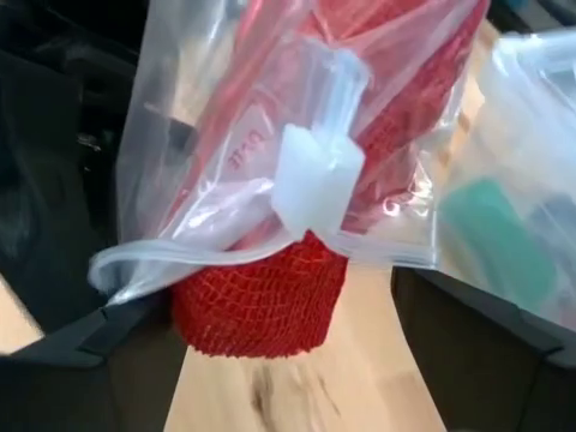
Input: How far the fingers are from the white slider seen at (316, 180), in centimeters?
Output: 4.0 cm
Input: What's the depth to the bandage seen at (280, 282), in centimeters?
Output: 9.0 cm
